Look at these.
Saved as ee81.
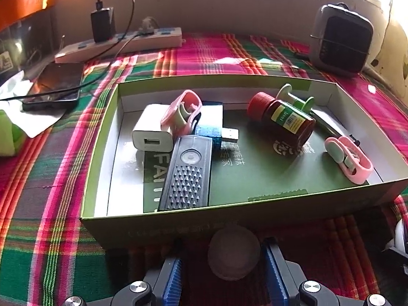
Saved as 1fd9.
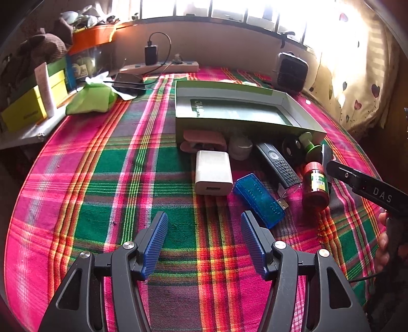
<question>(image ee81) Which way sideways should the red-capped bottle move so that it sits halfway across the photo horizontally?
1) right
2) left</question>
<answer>2)</answer>
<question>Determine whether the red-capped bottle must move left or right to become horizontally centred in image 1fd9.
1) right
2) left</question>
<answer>2)</answer>
